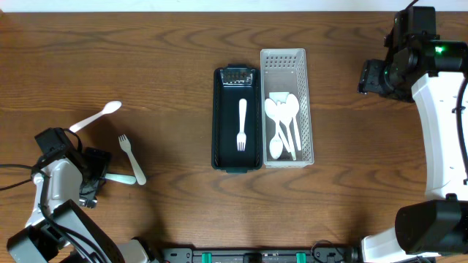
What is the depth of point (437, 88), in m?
0.459
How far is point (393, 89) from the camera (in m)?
0.621
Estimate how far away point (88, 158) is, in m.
0.797
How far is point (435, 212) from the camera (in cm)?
40.8
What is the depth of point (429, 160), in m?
0.467
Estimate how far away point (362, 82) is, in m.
0.690
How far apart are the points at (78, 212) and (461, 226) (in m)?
0.519
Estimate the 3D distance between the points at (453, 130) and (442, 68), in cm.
9.2
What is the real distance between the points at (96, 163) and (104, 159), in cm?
2.0
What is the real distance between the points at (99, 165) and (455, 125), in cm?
71.3
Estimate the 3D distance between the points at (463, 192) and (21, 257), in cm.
55.6
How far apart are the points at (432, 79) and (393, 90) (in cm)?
16.8
